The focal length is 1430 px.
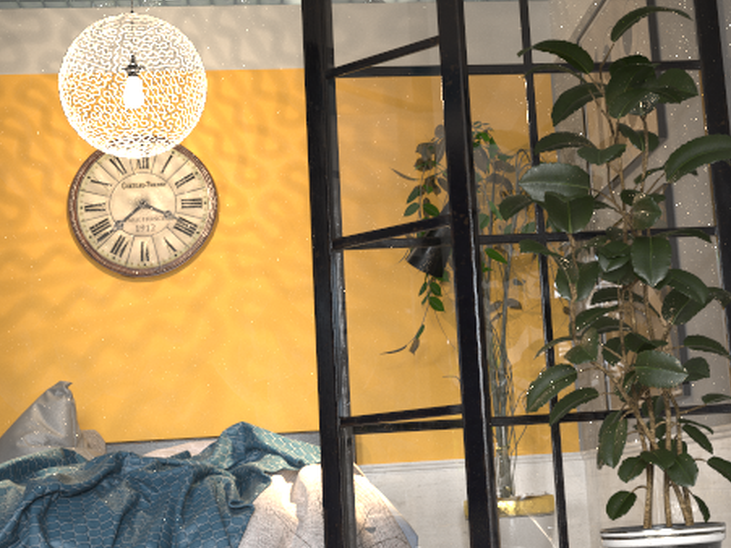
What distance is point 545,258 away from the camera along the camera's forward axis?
459 cm

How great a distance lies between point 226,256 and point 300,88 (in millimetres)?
953

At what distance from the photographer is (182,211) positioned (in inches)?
283

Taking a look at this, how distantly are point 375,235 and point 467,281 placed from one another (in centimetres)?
40

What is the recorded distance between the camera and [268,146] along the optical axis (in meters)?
7.32

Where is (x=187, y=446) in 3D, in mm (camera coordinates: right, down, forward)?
(-769, 747, 6344)

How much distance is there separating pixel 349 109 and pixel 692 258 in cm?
122

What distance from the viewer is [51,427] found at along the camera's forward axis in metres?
6.14

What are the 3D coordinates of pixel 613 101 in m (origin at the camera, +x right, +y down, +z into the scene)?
(0.70, -0.49, 4.01)

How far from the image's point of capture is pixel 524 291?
4.58m

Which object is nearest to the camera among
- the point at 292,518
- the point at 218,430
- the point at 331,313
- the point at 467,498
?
the point at 467,498

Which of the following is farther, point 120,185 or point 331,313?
point 120,185

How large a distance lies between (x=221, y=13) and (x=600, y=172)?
3305mm

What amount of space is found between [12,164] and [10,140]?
12 cm

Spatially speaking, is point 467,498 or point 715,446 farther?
point 715,446

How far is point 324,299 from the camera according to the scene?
4.51 metres

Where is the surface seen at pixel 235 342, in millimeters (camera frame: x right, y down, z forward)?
(-634, 336, 7155)

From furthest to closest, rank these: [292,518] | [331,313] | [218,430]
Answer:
[218,430]
[292,518]
[331,313]

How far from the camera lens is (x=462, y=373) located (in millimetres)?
4122

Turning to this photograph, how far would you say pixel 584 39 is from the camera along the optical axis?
15.5 ft

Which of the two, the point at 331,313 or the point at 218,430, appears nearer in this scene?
the point at 331,313

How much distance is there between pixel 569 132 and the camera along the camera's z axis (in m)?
4.22

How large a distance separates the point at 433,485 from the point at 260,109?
3.57 meters
